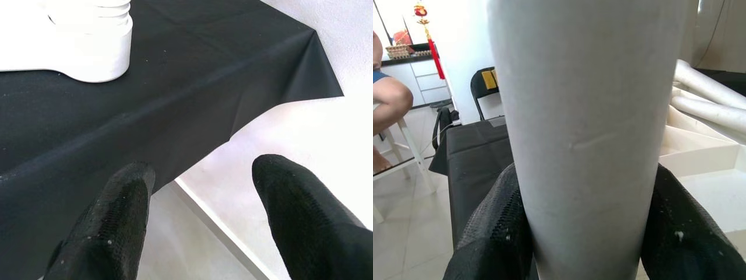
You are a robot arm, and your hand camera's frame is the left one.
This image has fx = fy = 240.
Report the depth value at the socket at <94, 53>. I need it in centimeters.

21.3 cm or so.

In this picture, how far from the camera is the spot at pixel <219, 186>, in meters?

Close to 0.800 m.

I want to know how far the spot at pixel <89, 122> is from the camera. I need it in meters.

The camera is 0.204 m from the spot at pixel <89, 122>.

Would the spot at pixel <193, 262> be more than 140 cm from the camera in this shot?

No.

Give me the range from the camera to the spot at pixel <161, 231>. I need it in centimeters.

84.9 cm, roughly.

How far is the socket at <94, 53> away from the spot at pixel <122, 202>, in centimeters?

Looks like 18.5 cm.

